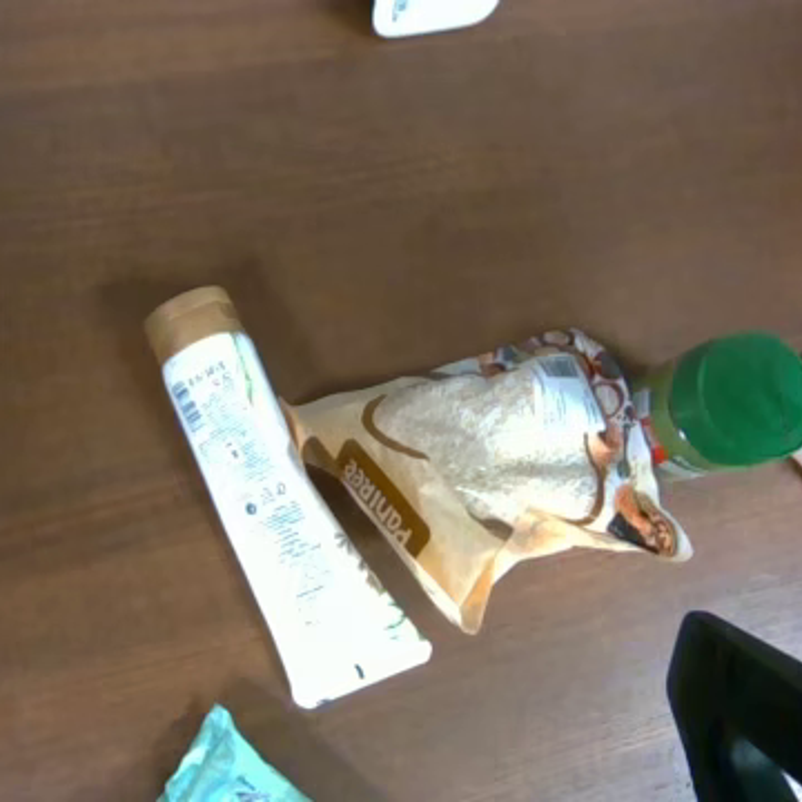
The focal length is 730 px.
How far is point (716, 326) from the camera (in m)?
0.458
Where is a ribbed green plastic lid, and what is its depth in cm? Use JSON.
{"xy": [745, 388], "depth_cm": 35.4}
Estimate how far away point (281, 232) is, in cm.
43.1
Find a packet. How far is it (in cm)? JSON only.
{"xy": [486, 455], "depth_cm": 38.5}
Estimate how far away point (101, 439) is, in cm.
38.7
